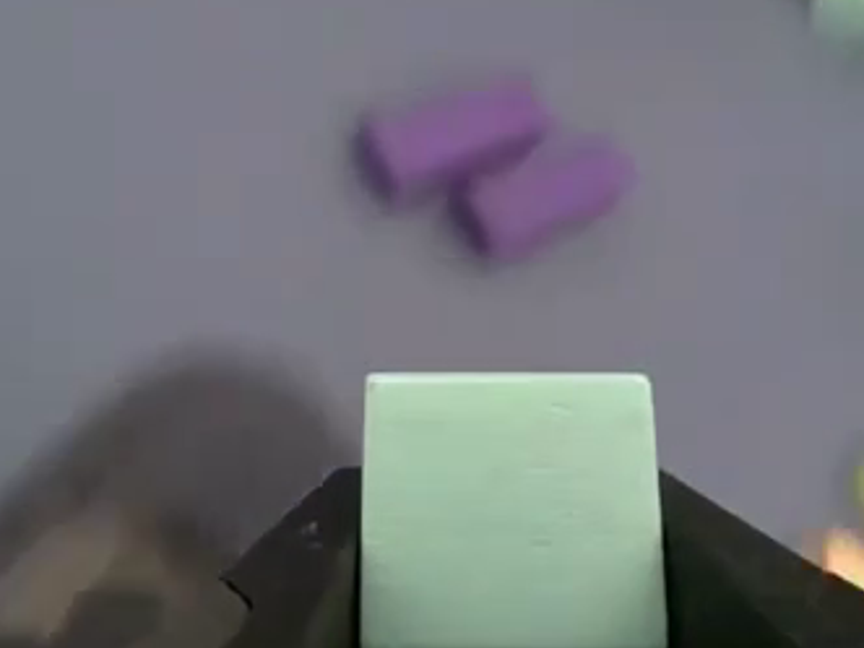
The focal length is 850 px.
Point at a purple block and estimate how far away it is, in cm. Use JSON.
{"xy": [438, 139], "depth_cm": 27.4}
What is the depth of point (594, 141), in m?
0.33
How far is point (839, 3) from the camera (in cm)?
43.2
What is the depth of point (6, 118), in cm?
22.1
